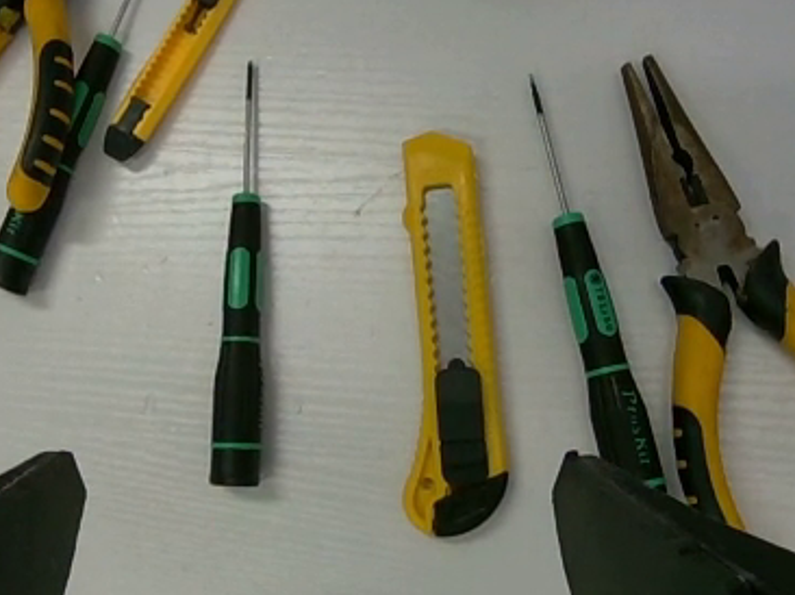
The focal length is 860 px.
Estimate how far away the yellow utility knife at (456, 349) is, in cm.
26.8
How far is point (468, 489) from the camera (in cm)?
26.1
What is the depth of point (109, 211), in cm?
30.5
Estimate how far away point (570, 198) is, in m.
0.268
